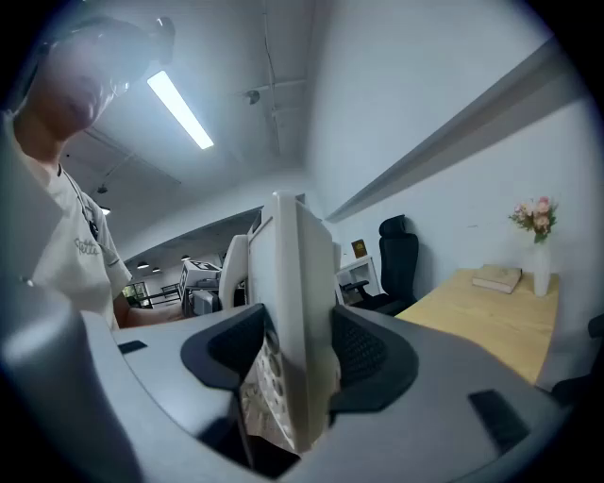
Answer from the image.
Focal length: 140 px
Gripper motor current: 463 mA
Q: If you measured straight from the spot at (293, 321) to point (353, 243) with a ruler, what would you get? Use millimetres.
A: Looks like 1945 mm.
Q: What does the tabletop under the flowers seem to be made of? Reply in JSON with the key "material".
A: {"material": "wood"}
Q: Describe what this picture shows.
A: A fisheye view of a room with white walls shows a gripper around a pale upright object, a person in a light shirt leaning in at the left, and a black chair and a table with flowers at the right.
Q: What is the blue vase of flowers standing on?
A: The vase is white, not blue, and it stands on the yellowish tabletop.
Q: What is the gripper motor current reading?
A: The gripper motor current is 463 mA.
